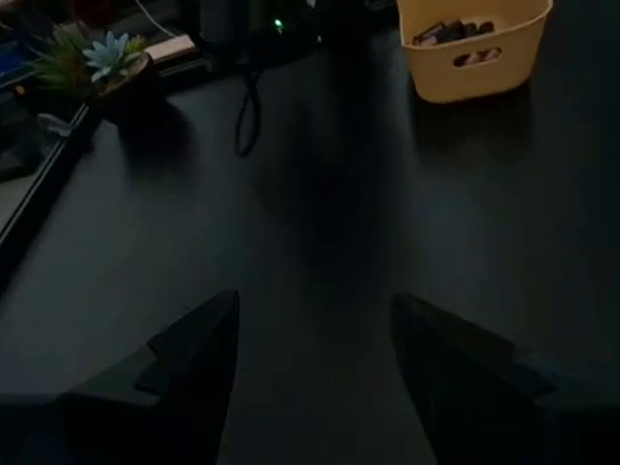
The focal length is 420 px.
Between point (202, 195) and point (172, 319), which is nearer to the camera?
point (172, 319)

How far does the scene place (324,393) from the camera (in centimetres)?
23.7

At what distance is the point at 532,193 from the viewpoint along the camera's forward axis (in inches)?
11.30

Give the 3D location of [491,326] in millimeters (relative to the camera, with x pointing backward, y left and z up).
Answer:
(-237, -99, -51)

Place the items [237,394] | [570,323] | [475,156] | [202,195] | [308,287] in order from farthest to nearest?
[202,195]
[475,156]
[308,287]
[237,394]
[570,323]

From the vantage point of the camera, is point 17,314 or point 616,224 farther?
point 17,314

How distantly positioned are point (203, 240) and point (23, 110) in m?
2.324

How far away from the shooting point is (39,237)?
419 millimetres

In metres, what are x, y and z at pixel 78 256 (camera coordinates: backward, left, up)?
(-0.379, 0.221, -0.023)

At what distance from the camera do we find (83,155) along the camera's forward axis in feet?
1.665

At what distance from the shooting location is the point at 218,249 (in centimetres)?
33.3

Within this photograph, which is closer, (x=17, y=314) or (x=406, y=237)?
(x=406, y=237)

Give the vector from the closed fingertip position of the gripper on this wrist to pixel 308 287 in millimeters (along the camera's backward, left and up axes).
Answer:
(-176, 3, -17)

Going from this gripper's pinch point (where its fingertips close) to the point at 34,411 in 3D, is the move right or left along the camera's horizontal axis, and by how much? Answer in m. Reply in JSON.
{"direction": "left", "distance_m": 0.023}

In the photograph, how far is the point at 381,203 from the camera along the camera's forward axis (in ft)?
1.041

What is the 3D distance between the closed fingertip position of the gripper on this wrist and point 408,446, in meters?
0.139

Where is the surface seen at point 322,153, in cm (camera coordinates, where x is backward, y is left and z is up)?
(-37.7, -1.0, 7.1)

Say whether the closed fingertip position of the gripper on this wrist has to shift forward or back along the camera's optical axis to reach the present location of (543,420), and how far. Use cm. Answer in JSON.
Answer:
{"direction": "back", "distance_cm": 5.3}

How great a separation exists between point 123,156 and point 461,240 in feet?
1.263

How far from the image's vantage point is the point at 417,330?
0.299ft

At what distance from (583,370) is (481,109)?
22.1 cm

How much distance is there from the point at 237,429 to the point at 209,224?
0.176m

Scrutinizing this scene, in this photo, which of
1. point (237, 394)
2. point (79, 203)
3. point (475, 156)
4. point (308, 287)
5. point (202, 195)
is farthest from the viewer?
point (79, 203)

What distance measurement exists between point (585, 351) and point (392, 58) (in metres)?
0.335

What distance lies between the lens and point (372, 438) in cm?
21.5

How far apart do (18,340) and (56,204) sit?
179mm

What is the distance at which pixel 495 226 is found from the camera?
0.913 ft
